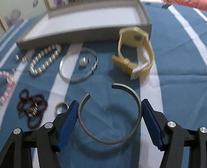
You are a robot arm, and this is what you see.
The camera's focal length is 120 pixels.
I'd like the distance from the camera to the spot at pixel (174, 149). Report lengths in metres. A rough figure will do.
0.05m

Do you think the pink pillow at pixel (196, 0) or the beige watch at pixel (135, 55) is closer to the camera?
the beige watch

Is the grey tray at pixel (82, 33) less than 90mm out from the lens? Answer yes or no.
no

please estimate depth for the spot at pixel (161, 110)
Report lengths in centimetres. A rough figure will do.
13cm

